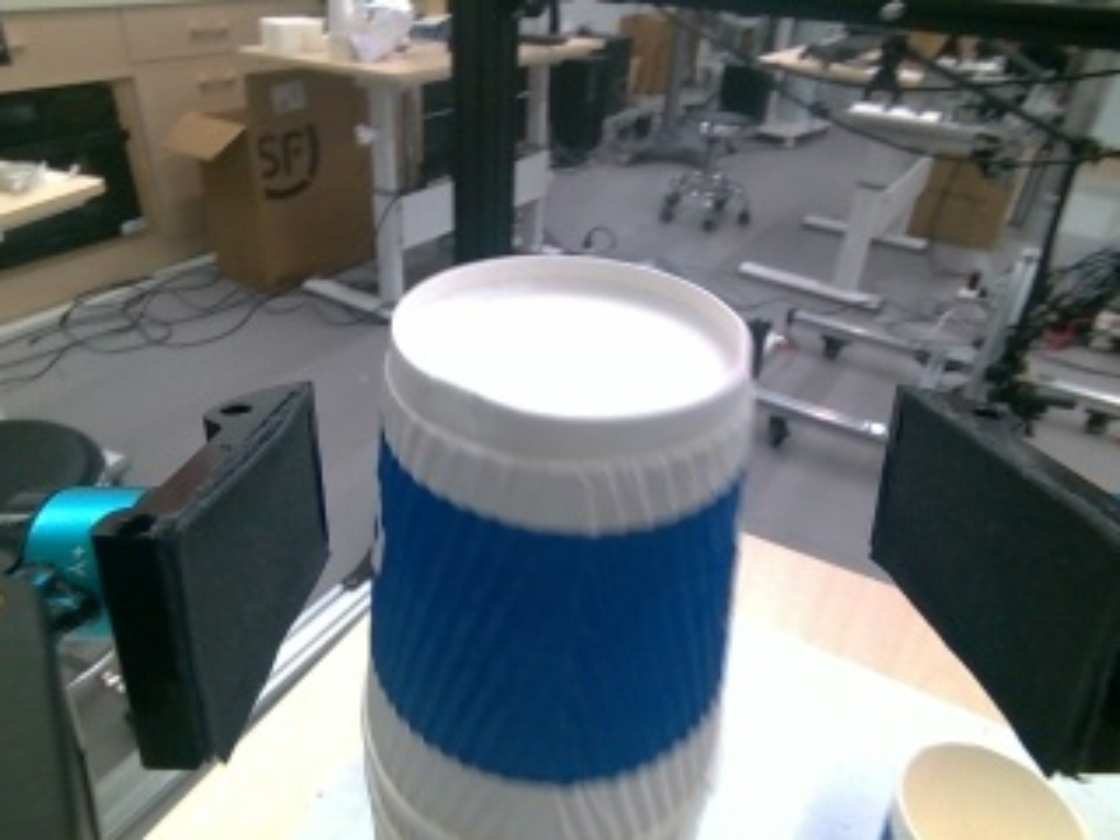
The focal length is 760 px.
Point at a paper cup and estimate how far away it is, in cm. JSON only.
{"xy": [971, 796], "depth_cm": 34.6}
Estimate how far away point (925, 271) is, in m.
2.867
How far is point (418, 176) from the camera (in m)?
2.206
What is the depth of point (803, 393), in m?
2.050
